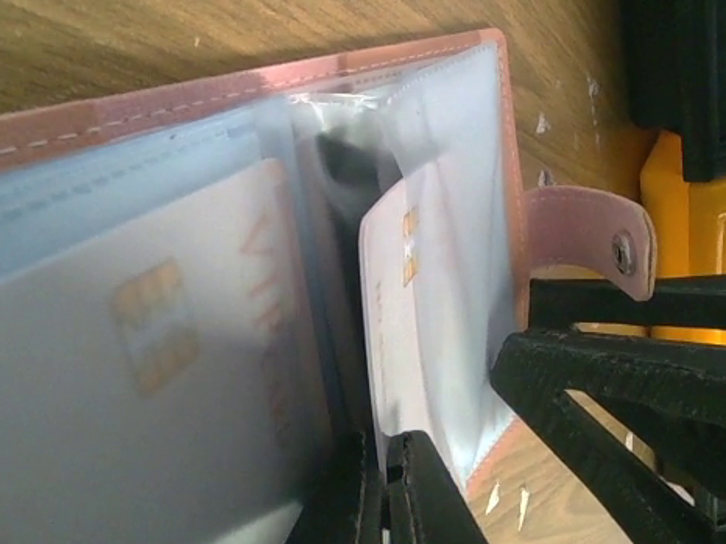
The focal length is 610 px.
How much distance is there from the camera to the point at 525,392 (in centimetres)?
13.3

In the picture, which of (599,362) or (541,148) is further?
(541,148)

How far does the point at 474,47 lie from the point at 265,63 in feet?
0.20

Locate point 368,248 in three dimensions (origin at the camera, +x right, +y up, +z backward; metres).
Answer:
(0.001, 0.004, -0.093)

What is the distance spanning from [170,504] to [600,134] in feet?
0.61

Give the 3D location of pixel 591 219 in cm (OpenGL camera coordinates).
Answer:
(5.4, 1.2, -14.2)

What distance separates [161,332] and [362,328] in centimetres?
3.8

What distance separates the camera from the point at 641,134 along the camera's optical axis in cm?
25.1

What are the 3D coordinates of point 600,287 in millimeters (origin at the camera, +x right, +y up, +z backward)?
(60, -4, -152)

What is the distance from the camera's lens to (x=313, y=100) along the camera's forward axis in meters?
0.09

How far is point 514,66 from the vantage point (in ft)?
0.49

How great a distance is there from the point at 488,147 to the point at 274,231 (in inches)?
2.65

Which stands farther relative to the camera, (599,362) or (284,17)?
(599,362)

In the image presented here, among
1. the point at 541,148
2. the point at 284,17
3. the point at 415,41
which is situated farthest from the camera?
the point at 541,148

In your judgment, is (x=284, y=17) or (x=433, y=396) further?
(x=433, y=396)

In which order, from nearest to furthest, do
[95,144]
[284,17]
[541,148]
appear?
1. [95,144]
2. [284,17]
3. [541,148]

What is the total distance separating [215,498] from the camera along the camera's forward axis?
80 millimetres

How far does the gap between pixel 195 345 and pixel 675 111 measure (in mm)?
193

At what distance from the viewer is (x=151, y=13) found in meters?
0.07

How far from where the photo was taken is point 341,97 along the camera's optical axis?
9.6 cm

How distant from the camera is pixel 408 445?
3.39 inches

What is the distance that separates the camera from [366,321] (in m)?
0.10
